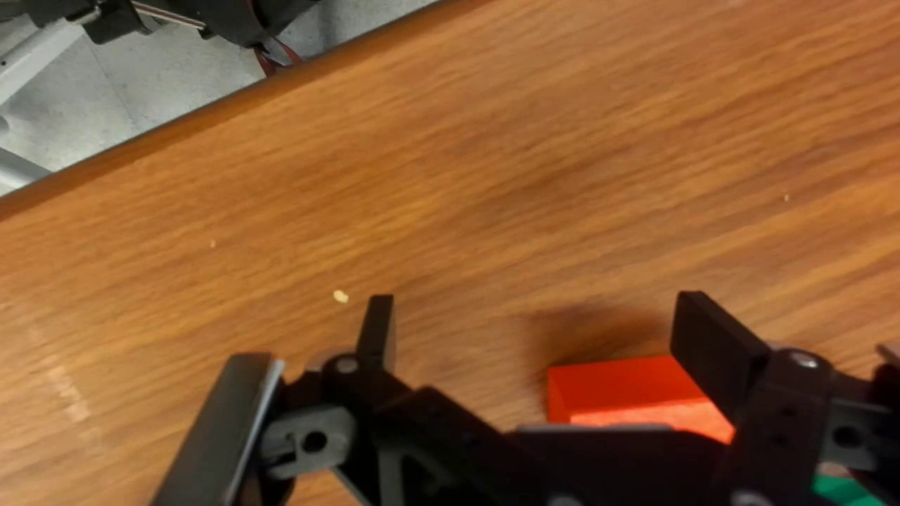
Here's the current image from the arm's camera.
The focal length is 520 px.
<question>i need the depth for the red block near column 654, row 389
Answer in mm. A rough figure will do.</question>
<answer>189</answer>
